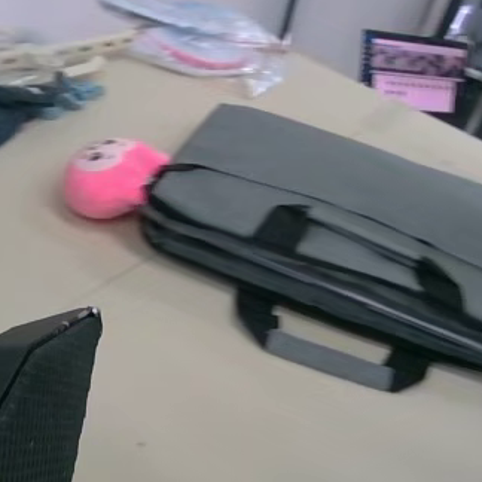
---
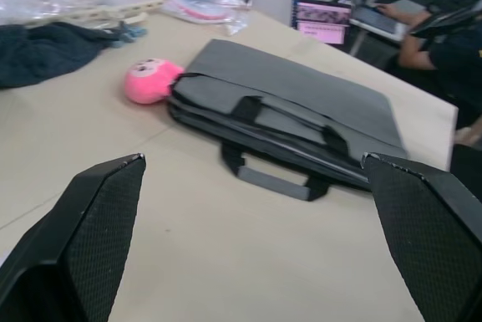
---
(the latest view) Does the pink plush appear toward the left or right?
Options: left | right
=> left
